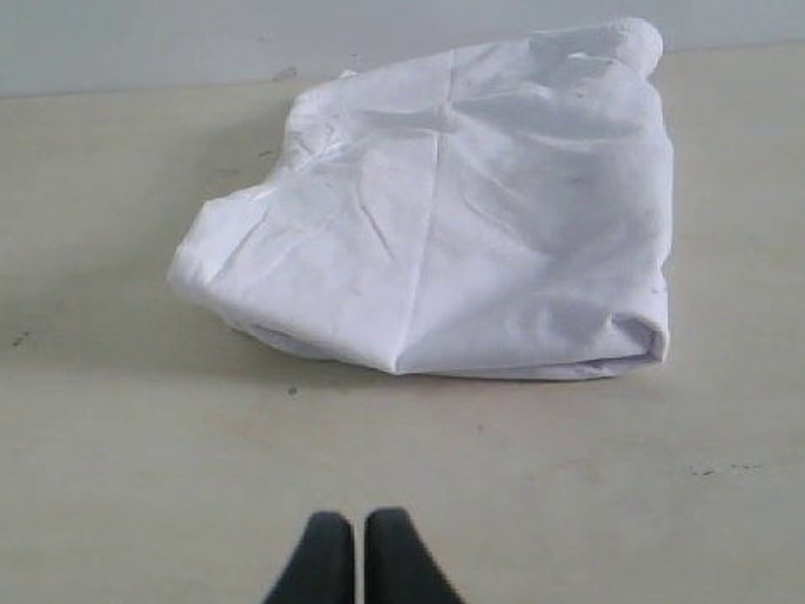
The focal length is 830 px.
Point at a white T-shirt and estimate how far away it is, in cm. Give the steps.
Pixel: (458, 211)
Opposite edges: (214, 199), (671, 199)
Size in the image = 671 - 214 = 457 px
Real size ≈ 21.4 cm
Distance = focal length · real size / size in the image = 830 · 21.4 / 457 = 38.9 cm
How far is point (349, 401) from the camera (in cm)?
37.4
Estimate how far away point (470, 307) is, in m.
0.373
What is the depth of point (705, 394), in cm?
34.5
